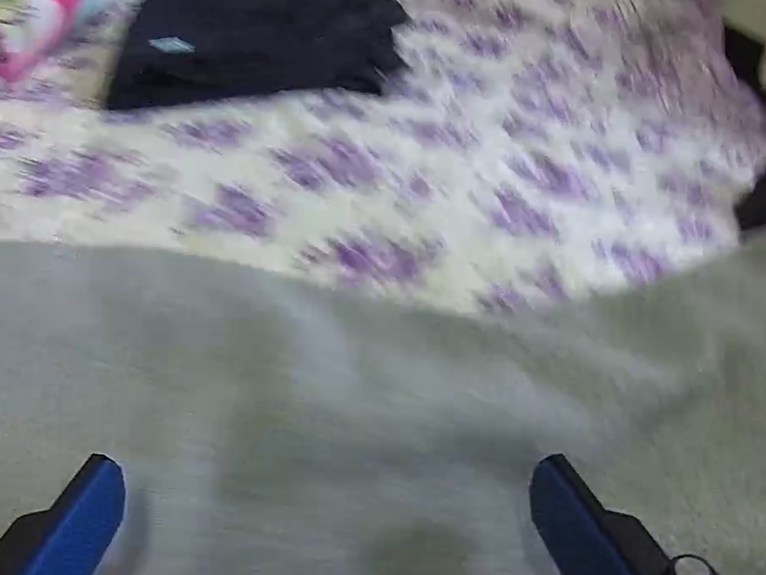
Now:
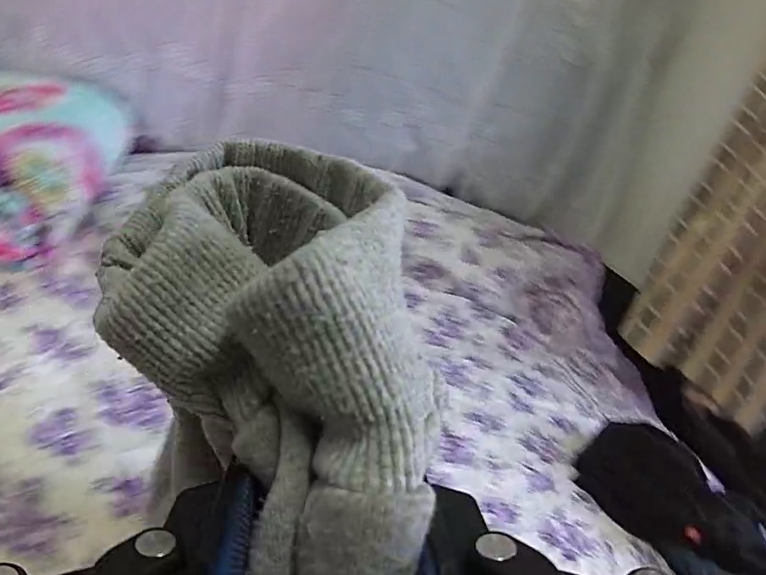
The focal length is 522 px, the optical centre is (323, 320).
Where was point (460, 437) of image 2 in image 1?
[571, 170]
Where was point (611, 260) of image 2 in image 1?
[728, 11]
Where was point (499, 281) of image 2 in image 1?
[601, 26]
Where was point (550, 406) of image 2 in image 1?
[691, 151]
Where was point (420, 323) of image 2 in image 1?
[508, 69]
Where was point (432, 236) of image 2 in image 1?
out of view
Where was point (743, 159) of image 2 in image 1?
out of view
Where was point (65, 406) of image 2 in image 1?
out of view
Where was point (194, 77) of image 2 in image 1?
out of view
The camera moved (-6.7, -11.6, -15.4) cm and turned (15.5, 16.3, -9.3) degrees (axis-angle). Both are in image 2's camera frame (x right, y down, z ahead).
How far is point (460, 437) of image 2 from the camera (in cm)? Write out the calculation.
Match in image 1: (571, 170)
Lens distortion: too large to triangulate
Depth ≈ 55.4 cm
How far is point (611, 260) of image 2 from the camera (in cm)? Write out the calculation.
Match in image 1: (728, 11)
Lens distortion: too large to triangulate
Depth ≈ 110.4 cm
